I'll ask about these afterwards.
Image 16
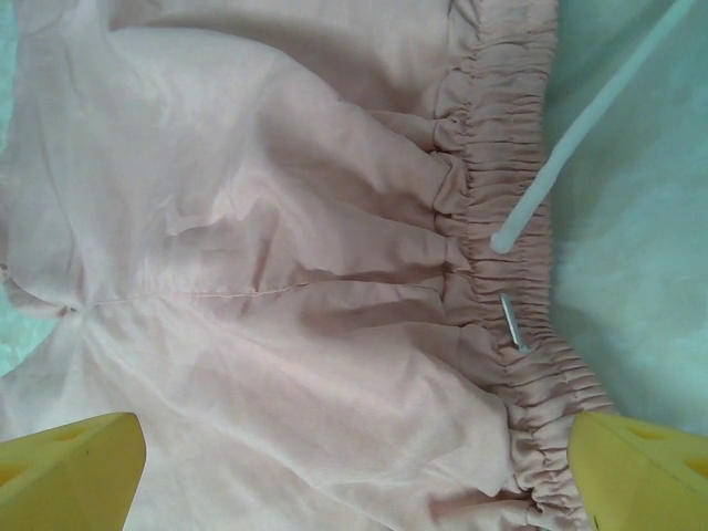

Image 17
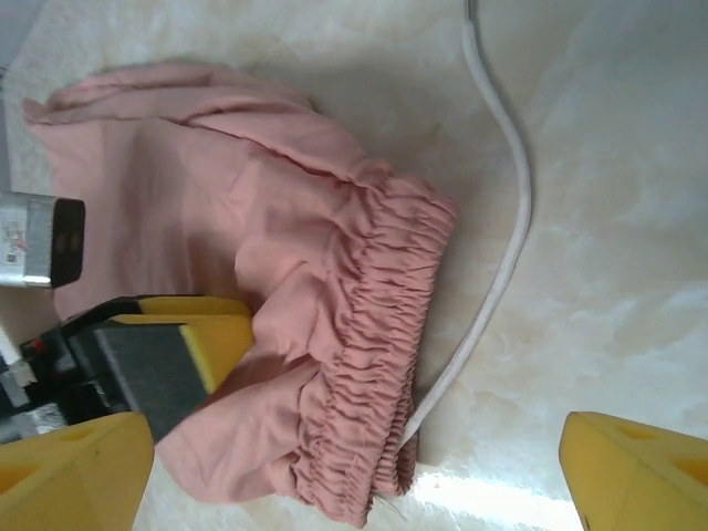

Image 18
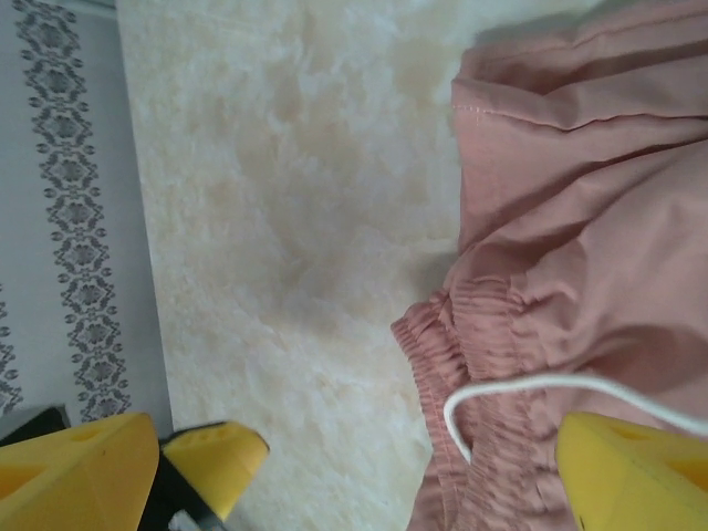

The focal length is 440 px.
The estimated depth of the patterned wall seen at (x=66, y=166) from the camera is 60.4 centimetres.
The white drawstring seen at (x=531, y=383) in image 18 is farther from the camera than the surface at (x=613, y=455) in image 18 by 11.9 centimetres.
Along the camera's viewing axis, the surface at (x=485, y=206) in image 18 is 23.5 centimetres out.
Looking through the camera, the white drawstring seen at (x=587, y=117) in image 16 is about 16.7 centimetres away.
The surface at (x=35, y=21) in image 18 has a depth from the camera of 56.8 centimetres.
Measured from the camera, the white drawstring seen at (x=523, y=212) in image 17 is 16.8 centimetres away.
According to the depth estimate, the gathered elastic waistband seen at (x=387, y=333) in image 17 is 17.1 centimetres from the camera.
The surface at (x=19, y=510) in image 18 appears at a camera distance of 5.7 centimetres.
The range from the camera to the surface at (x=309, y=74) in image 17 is 24.2 centimetres.
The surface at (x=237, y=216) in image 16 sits 21.2 centimetres from the camera.
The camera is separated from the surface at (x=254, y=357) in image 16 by 20.1 centimetres.
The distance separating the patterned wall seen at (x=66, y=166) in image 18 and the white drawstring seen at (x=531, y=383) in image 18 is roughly 66.2 centimetres.
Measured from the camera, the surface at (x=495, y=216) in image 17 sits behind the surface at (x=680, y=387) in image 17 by 3.8 centimetres.
